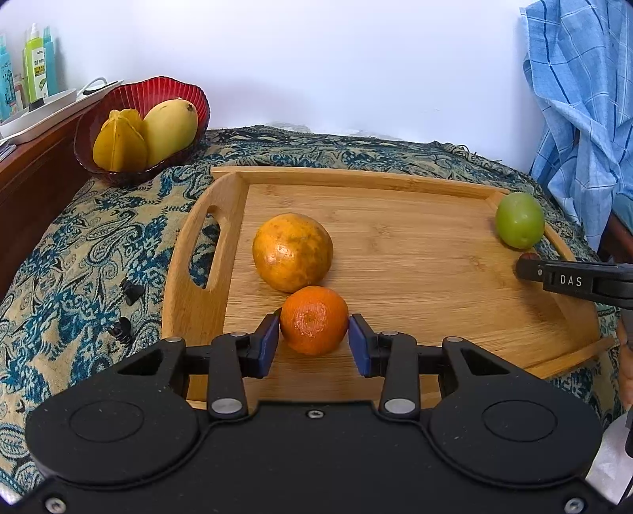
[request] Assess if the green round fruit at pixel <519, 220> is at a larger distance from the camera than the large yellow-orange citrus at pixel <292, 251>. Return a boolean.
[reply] true
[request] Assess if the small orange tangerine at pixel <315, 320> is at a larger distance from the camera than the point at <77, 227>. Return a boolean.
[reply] false
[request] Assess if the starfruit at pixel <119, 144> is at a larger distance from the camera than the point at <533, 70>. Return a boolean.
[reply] false
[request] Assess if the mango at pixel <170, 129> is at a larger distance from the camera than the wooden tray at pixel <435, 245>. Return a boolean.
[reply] true
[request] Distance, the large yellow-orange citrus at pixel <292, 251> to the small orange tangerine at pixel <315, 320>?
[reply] Estimated: 45 mm.
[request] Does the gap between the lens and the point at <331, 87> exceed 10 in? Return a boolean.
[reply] true
